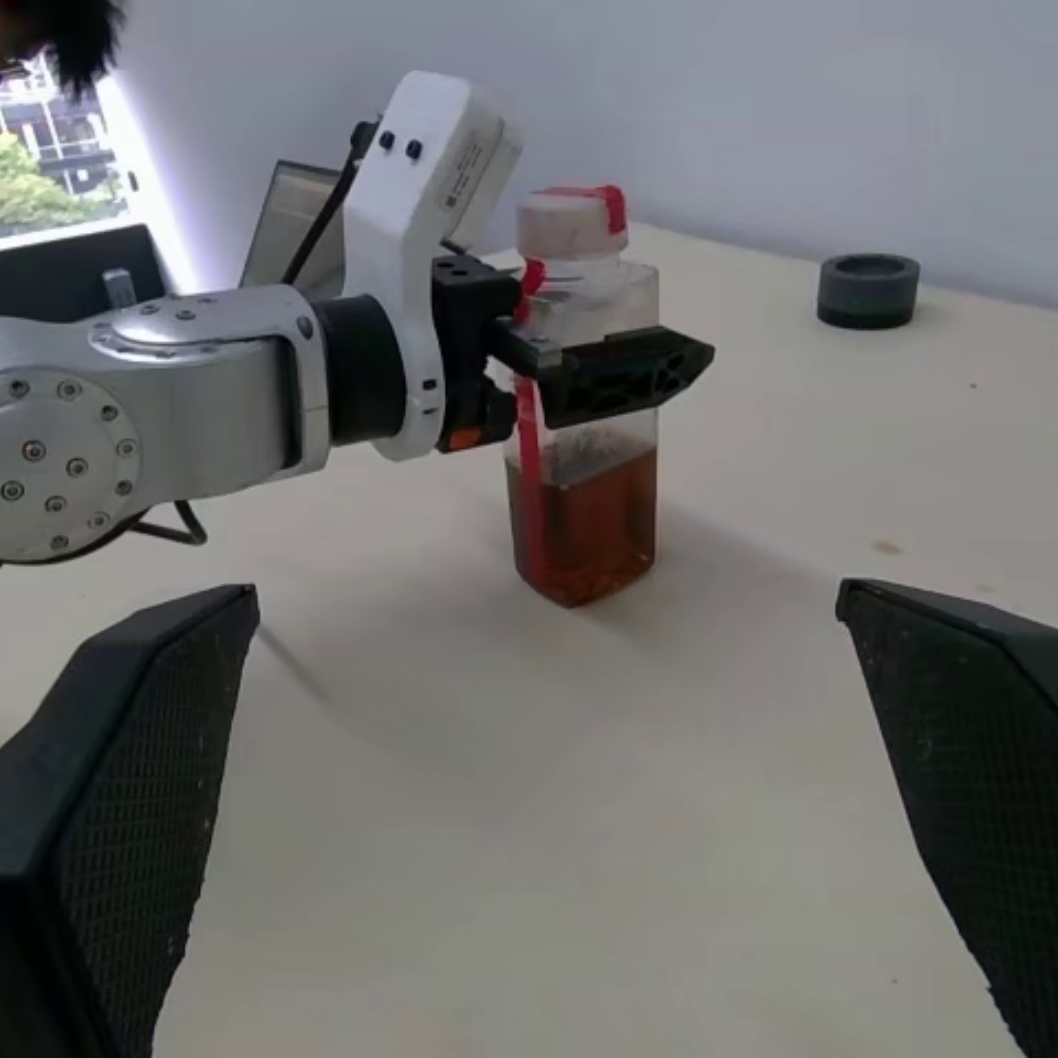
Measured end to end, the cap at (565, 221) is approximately 0.04 m.
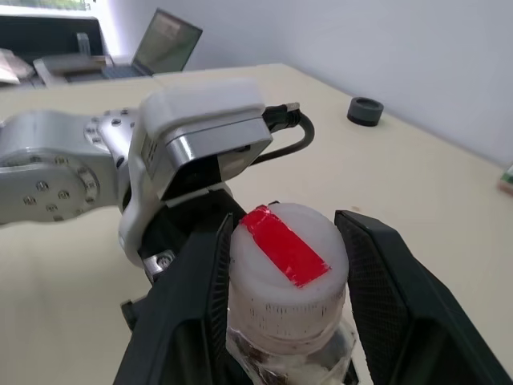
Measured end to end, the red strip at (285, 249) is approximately 0.03 m.
